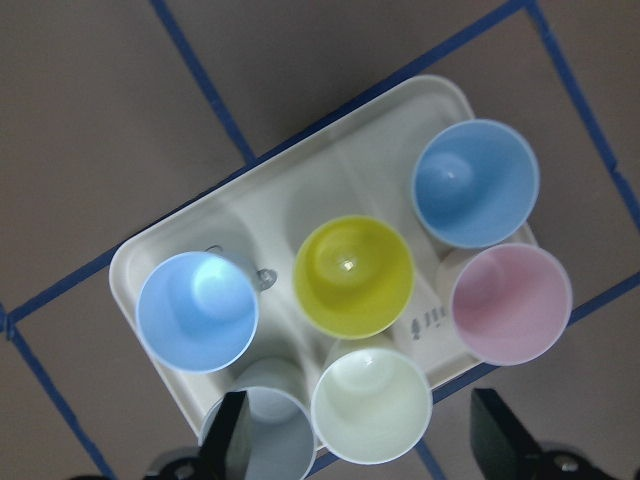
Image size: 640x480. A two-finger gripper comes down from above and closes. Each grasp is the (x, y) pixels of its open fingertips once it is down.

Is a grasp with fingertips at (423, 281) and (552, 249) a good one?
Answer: Yes

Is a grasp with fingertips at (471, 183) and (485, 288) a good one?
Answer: Yes

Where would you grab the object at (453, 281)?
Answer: [[422, 258], [533, 224]]

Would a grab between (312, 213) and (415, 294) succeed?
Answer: Yes

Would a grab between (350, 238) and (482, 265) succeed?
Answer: No

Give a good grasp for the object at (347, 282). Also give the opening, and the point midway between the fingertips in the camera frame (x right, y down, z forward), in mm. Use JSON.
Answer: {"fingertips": [[290, 286], [408, 244]], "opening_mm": 90, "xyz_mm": [19, 17, 333]}

